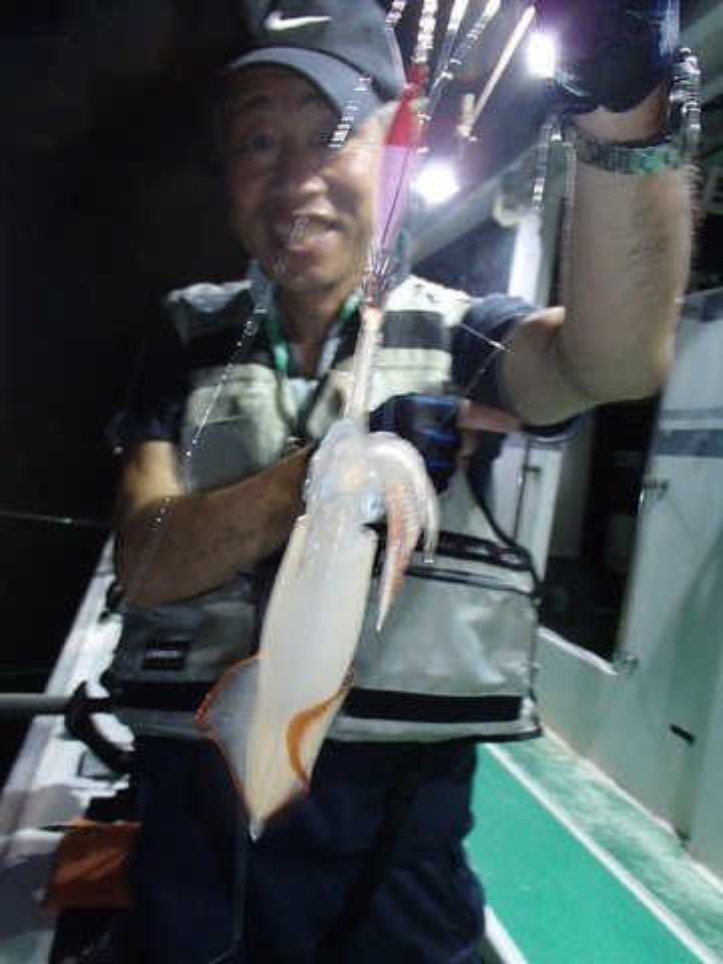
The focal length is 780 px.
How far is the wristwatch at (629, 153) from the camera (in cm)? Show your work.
Opposite edges: (579, 160), (698, 63)
Physical size ≈ 8.3 cm
Size in pixels = √((698 - 579)² + (160 - 63)²) = 154 px
Depth = focal length · physical size / size in pixels = 780 · 8.3 / 154 = 42.0 cm
